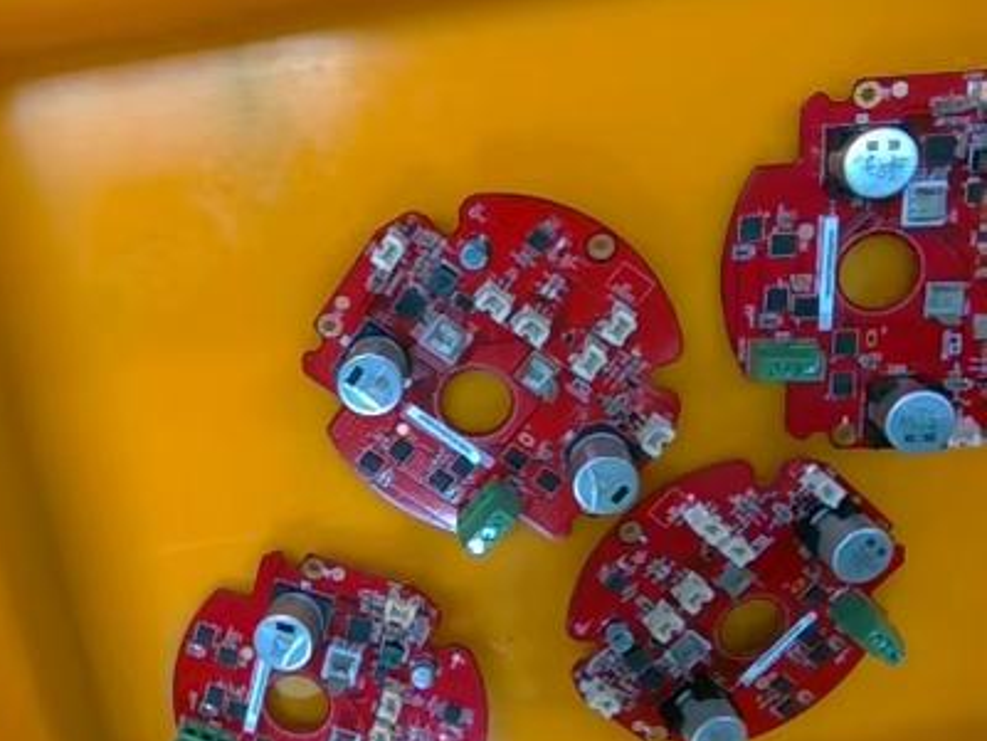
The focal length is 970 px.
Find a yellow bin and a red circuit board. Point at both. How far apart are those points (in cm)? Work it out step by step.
Yellow bin: pixel (50, 191), depth ≈ 24.4 cm
Red circuit board: pixel (541, 290), depth ≈ 23.6 cm
Difference in the image plane ≈ 12.5 cm
Depth difference = 24.4 − 23.6 = 0.8 cm
Total distance = √(difference in the image plane² + depth difference²) = √(12.5² + 0.8²) = 12.5 cm
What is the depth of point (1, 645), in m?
0.24
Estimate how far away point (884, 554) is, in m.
0.24
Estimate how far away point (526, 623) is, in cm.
27.6
